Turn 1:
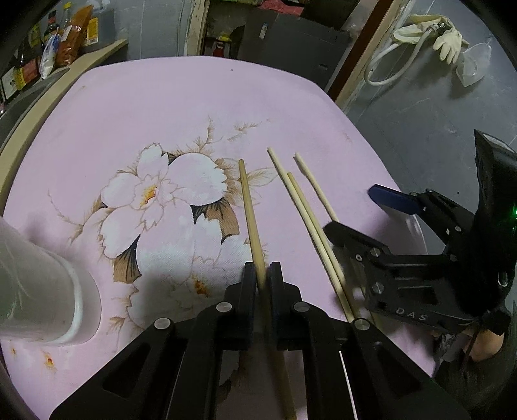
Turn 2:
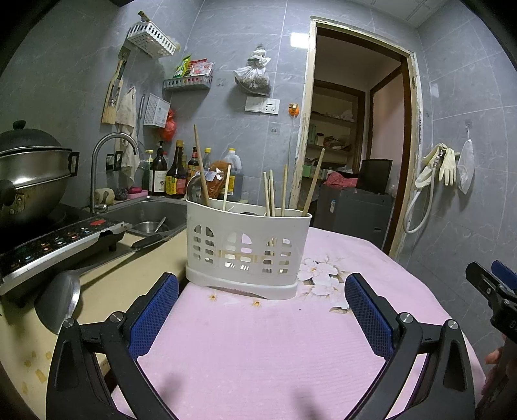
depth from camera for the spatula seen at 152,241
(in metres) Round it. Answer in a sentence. The photo places the spatula seen at 152,241 at a depth of 0.35 metres.
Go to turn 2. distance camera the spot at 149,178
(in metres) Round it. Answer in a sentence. Measured from the camera, the spot at 149,178 is 0.81 metres away.
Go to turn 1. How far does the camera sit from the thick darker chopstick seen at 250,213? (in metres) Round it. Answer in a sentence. The thick darker chopstick seen at 250,213 has a depth from the camera of 0.14 metres.
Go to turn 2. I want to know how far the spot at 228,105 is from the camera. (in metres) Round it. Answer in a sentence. As far as I can tell, the spot at 228,105 is 0.91 metres from the camera.
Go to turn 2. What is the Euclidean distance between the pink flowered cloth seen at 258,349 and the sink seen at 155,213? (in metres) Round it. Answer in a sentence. From the pink flowered cloth seen at 258,349 to the sink seen at 155,213 it is 0.77 metres.
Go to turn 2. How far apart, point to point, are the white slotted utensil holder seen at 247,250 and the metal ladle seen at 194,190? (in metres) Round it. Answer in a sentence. The real-world distance between the white slotted utensil holder seen at 247,250 and the metal ladle seen at 194,190 is approximately 0.12 metres.
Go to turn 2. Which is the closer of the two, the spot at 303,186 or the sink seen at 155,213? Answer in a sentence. Between the spot at 303,186 and the sink seen at 155,213, the one closer to the camera is the sink seen at 155,213.
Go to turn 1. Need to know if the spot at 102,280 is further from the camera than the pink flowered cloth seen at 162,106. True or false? false
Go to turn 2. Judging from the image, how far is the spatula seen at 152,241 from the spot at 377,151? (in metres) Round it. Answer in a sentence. Measured in 3D, the distance from the spatula seen at 152,241 to the spot at 377,151 is 2.05 metres.
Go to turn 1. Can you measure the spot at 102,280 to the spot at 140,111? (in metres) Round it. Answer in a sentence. The estimated distance from the spot at 140,111 to the spot at 102,280 is 0.17 metres.
